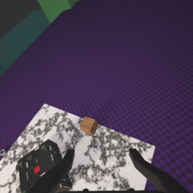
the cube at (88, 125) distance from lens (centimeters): 34.8
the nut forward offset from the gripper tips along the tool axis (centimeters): 24.3
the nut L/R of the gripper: left
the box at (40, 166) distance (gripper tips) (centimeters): 22.4
